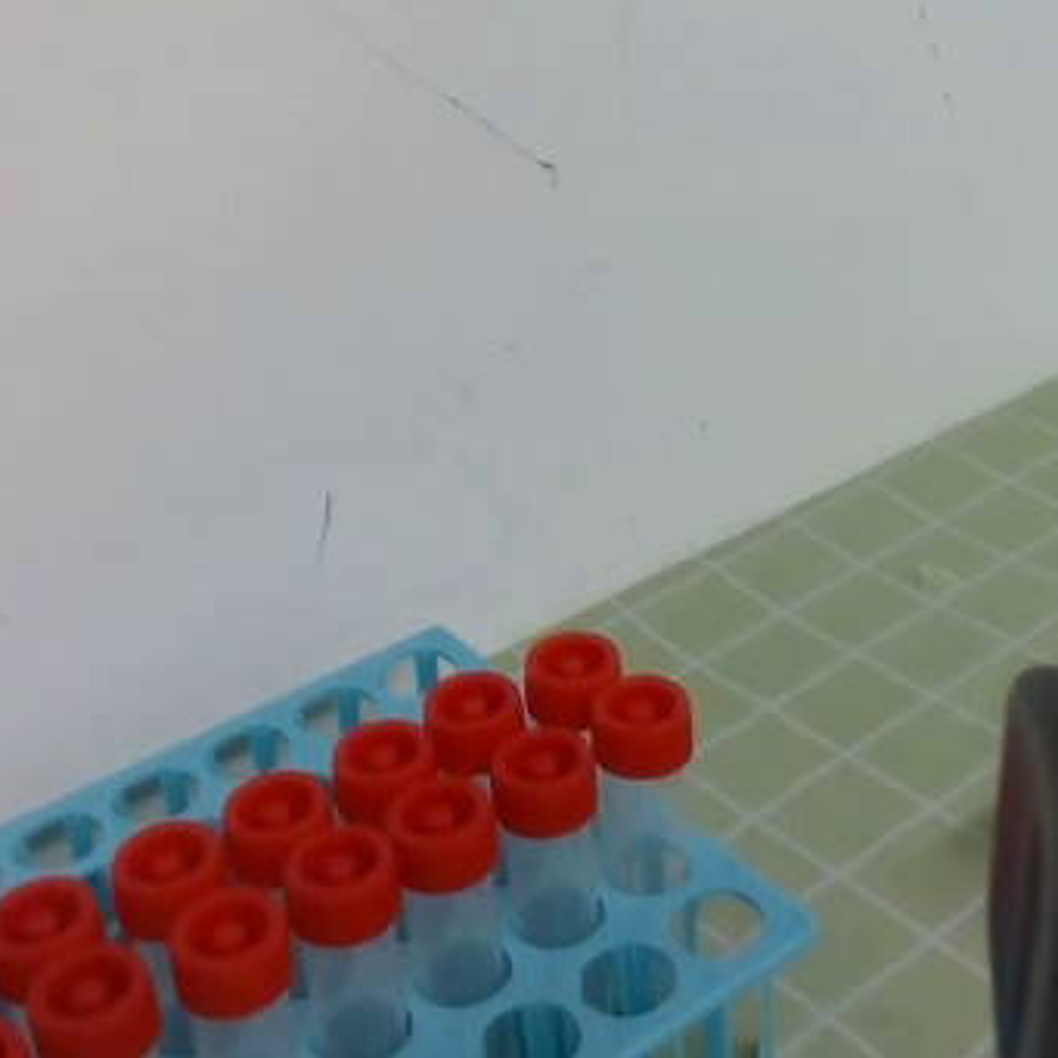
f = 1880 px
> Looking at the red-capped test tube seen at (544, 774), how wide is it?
About 24 millimeters
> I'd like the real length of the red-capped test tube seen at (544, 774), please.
About 63 millimeters
